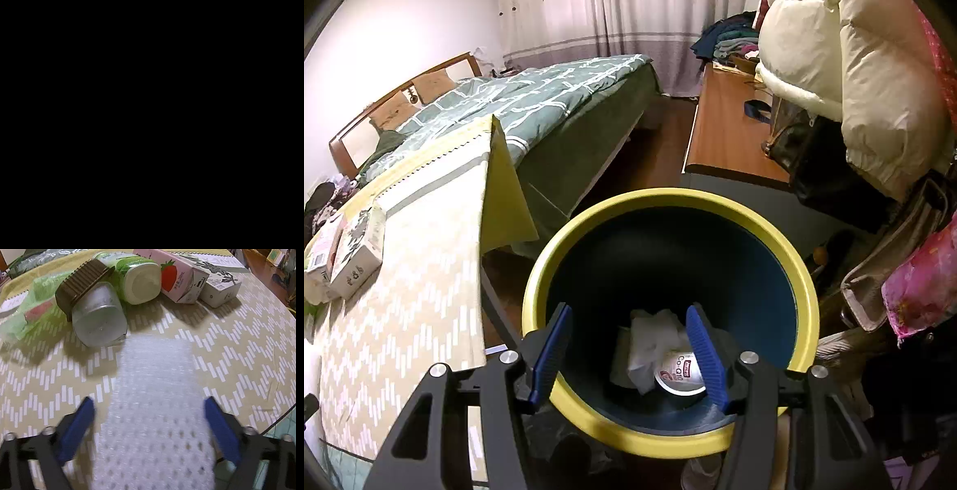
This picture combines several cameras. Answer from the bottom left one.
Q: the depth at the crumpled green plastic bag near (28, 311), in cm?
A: 11.3
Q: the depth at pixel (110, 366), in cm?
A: 13.9
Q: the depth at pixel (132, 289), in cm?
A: 14.8
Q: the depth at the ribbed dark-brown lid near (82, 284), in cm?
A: 11.6
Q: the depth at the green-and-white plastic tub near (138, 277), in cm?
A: 14.0
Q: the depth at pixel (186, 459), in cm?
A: 9.9
